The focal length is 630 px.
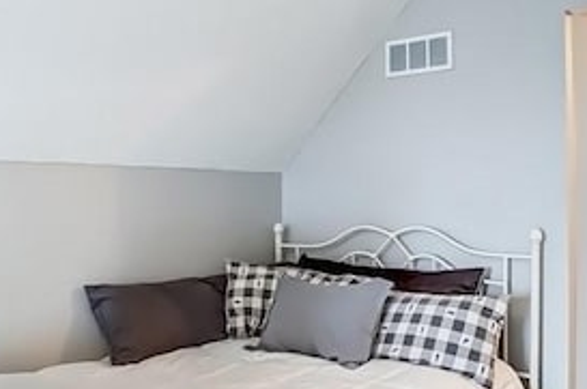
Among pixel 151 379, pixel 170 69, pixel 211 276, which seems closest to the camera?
pixel 151 379

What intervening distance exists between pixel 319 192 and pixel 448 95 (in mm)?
977

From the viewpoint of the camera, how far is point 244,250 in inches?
145

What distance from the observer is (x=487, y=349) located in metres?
2.42

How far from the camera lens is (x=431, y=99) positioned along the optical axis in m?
3.17

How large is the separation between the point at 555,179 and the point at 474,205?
1.40ft

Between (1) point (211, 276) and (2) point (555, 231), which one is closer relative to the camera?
(2) point (555, 231)

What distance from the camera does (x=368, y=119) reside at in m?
3.44

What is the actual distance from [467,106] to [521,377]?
4.32ft

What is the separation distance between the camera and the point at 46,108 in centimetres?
271

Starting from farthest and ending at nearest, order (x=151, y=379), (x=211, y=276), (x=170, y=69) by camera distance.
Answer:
1. (x=211, y=276)
2. (x=170, y=69)
3. (x=151, y=379)

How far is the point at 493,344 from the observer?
8.03 ft

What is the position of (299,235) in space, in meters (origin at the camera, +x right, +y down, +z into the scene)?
(0.06, 0.25, 3.77)

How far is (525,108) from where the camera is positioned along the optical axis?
2826 millimetres

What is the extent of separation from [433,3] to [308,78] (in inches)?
29.3

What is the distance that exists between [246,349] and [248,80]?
128cm

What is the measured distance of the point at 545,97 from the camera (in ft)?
9.07

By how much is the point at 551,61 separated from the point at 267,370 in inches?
72.0

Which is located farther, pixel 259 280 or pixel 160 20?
pixel 259 280

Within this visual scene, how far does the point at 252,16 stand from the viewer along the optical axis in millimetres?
2884

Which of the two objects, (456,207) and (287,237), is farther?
(287,237)

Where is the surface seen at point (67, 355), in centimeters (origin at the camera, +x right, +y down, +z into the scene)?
(-97, 72, 296)

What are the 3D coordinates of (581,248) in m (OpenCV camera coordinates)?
(1.36, 0.25, 2.80)
